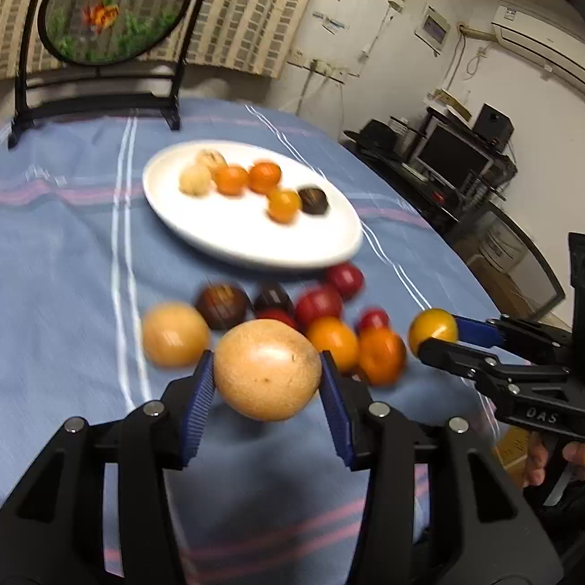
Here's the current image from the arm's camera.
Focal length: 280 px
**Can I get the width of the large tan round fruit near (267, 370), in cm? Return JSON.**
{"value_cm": 4.4}

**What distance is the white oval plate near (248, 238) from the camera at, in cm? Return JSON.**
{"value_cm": 27.4}

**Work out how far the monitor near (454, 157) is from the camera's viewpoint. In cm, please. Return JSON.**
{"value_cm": 113.1}

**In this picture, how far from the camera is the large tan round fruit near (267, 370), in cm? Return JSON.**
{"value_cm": 9.9}

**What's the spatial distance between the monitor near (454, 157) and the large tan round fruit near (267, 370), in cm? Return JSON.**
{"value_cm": 163.8}

